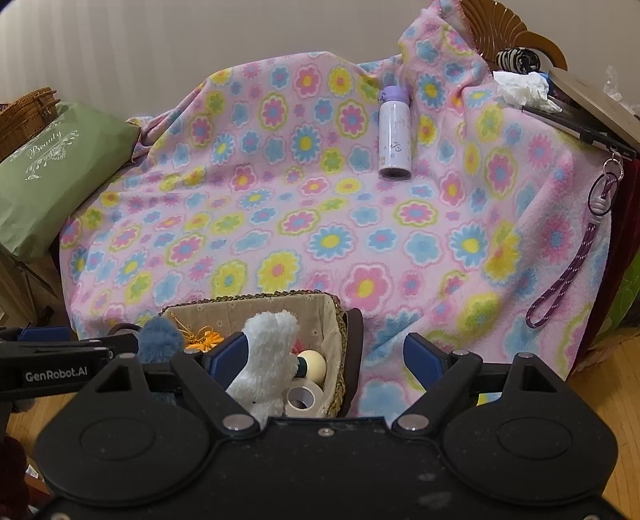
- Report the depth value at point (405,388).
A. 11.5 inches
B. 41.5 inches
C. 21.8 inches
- A
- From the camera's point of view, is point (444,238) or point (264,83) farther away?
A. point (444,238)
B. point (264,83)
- B
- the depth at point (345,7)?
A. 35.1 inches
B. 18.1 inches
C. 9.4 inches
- B
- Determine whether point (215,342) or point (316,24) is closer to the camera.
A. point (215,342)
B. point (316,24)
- A
